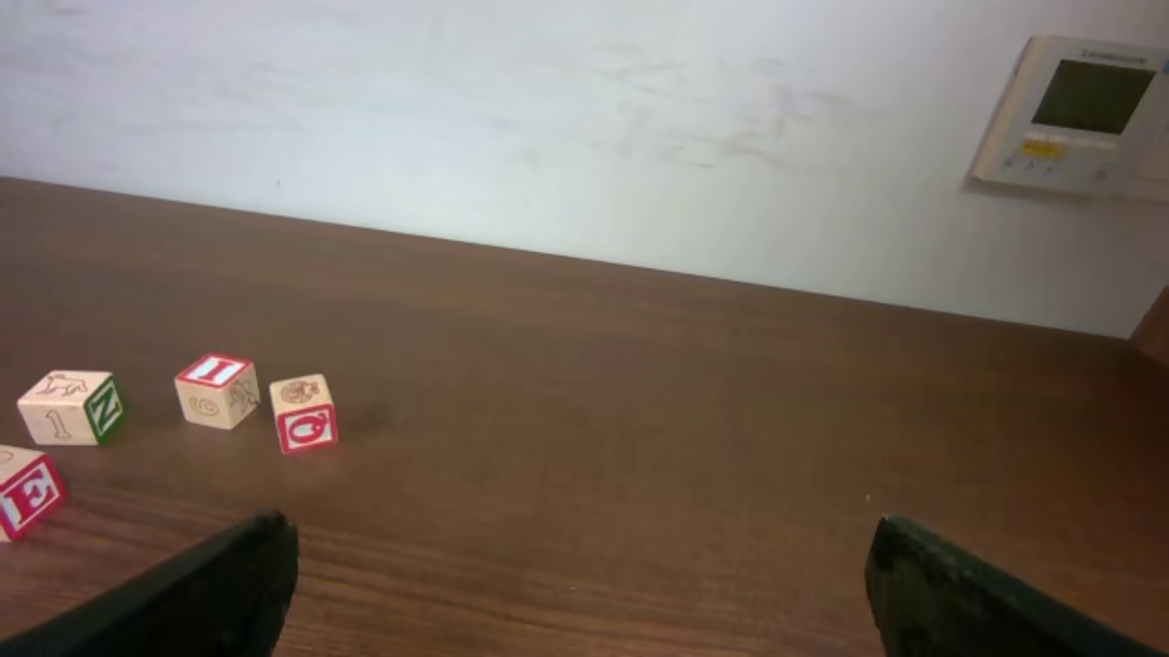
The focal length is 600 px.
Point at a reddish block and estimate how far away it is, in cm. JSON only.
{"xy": [304, 411], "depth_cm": 32.6}
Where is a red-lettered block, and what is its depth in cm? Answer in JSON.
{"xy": [28, 493], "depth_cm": 27.0}
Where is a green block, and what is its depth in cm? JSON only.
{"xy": [75, 406], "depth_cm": 30.7}
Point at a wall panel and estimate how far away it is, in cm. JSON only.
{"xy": [1078, 112], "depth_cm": 51.8}
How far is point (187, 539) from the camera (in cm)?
28.0
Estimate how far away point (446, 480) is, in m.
0.33
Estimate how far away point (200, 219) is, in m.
0.60
